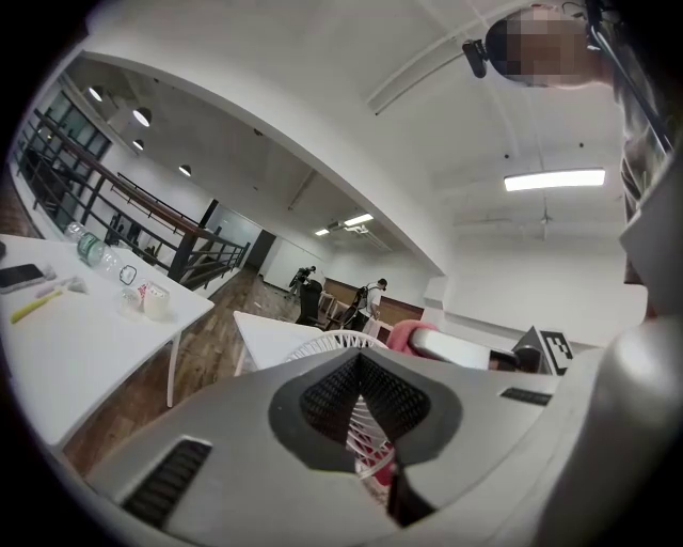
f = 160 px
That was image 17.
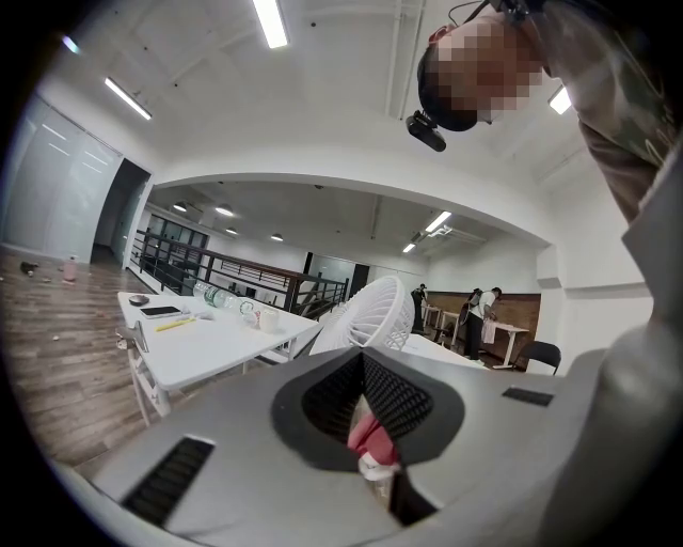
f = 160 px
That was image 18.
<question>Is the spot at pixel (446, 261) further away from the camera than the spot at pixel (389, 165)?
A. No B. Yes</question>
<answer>B. Yes</answer>
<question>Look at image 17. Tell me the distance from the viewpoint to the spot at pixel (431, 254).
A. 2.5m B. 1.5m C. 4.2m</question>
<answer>A. 2.5m</answer>
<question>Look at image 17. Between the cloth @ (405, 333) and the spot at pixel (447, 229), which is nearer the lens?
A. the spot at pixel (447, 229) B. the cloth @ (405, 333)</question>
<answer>B. the cloth @ (405, 333)</answer>
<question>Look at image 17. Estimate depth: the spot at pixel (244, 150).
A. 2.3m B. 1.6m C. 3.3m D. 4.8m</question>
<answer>C. 3.3m</answer>
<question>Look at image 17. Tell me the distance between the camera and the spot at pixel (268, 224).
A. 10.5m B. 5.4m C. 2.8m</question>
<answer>B. 5.4m</answer>
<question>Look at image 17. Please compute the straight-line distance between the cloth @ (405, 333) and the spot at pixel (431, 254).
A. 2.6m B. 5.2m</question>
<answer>A. 2.6m</answer>
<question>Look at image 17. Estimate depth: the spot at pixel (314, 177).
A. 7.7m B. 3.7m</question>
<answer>B. 3.7m</answer>
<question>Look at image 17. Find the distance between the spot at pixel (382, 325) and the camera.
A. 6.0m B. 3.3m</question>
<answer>B. 3.3m</answer>
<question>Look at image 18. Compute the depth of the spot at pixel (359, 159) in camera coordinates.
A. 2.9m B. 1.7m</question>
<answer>B. 1.7m</answer>
